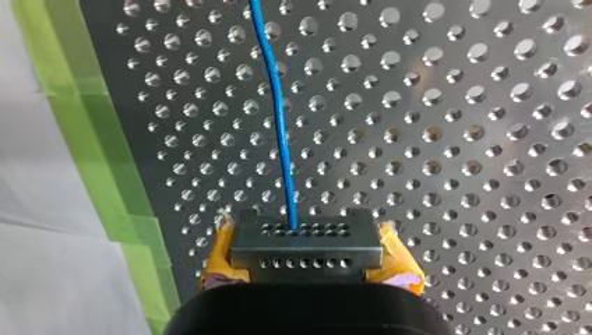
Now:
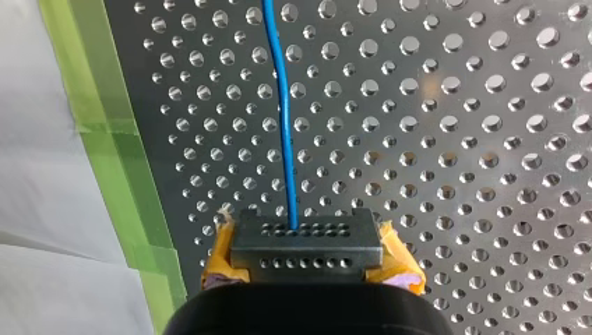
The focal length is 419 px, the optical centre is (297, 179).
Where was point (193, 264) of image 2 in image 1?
[175, 232]
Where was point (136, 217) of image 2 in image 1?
[112, 185]
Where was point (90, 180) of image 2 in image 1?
[61, 149]
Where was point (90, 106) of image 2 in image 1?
[53, 67]
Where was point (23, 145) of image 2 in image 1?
out of view
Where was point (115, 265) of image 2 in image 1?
[95, 239]
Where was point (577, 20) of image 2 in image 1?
out of view
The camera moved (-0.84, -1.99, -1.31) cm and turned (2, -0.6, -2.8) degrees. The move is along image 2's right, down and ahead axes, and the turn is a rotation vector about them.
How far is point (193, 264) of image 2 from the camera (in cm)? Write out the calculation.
Same point in image 1: (175, 232)
Lens distortion: small
With the camera's turn undone = (175, 232) rotated by (-2, 0.6, 2.8) degrees = (176, 241)
Shift in y = 241 - 264 = -23 px
Pixels from centre = 241 - 179 = 62 px
Depth = (focal length × move down - pixels from centre × move ahead) / shift = (419 × (-1.99) - 62 × (-1.31)) / (-23) = (-833.81 - (-81.22)) / (-23) = -752.59 / (-23) = 32.7 cm
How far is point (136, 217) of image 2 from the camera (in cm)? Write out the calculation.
Same point in image 1: (112, 185)
Lens distortion: small
With the camera's turn undone = (112, 185) rotated by (-2, 0.6, 2.8) degrees = (117, 191)
Shift in y = 191 - 217 = -26 px
Pixels from centre = 191 - 179 = 12 px
Depth = (focal length × move down - pixels from centre × move ahead) / shift = (419 × (-1.99) - 12 × (-1.31)) / (-26) = (-833.81 - (-15.72)) / (-26) = -818.09 / (-26) = 31.5 cm
